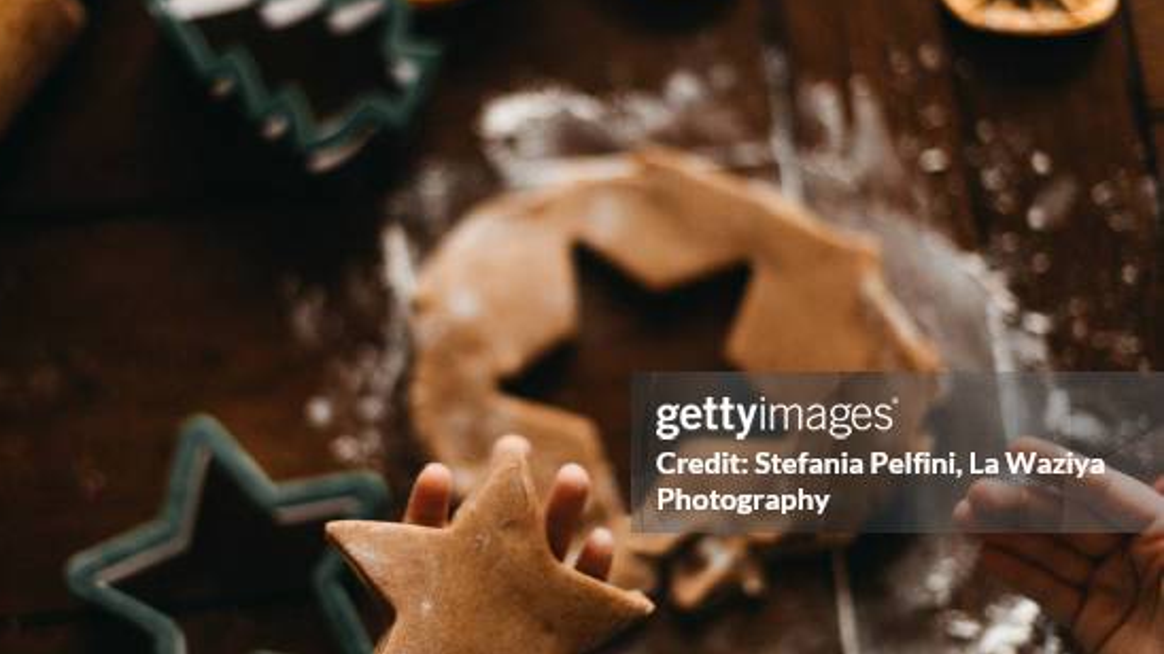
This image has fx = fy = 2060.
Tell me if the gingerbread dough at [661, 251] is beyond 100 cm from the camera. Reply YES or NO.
NO

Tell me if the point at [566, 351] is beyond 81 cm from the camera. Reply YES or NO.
NO

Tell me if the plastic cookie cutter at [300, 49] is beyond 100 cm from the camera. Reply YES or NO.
NO

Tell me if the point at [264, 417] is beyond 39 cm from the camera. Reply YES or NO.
YES

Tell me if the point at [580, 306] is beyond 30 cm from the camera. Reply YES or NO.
YES

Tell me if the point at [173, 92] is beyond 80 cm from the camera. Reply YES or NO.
NO

